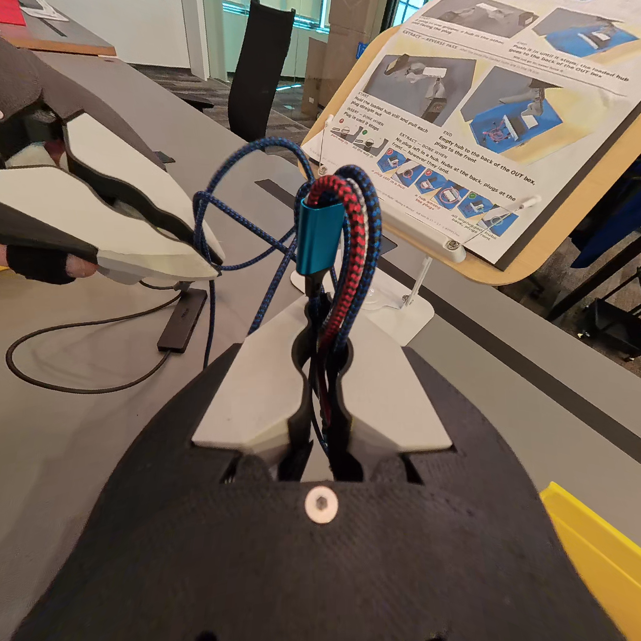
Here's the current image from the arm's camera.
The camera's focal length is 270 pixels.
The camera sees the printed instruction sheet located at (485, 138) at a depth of 29.5 centimeters.
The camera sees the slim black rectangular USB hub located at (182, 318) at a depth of 36.2 centimeters.
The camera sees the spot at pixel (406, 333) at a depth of 42.6 centimeters.
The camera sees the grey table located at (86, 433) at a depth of 26.3 centimeters.
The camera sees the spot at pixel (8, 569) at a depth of 19.8 centimeters.
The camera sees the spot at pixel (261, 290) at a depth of 43.8 centimeters.
